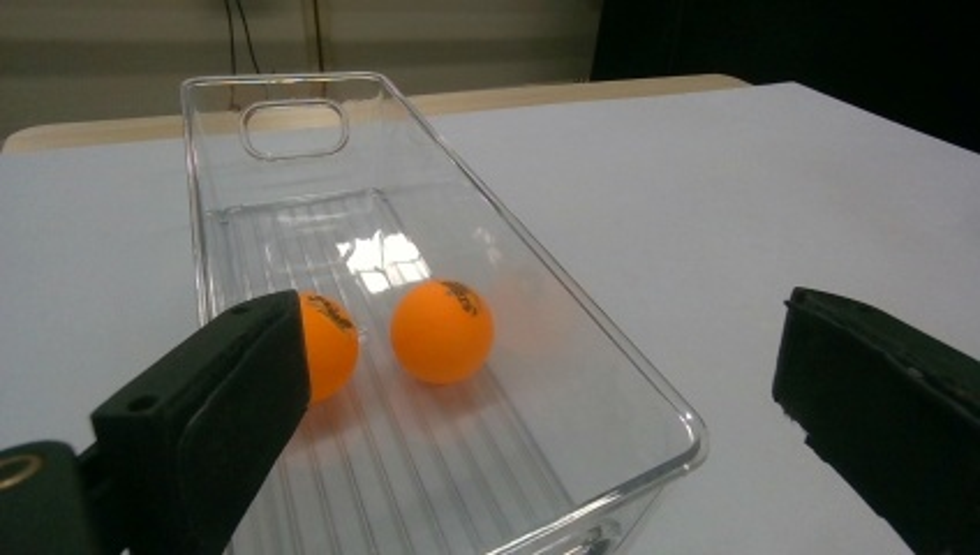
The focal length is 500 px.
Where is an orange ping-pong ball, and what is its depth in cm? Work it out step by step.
Pixel: (440, 317)
Endpoints: (391, 331), (493, 331)
Span in pixels = 493 - 391 = 102 px
Actual span ≈ 3.8 cm
Depth = focal length × actual span / span in pixels = 500 × 3.8 / 102 = 18.6 cm
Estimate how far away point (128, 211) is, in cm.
27.8
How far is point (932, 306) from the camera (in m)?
0.290
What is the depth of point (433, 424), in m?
0.193
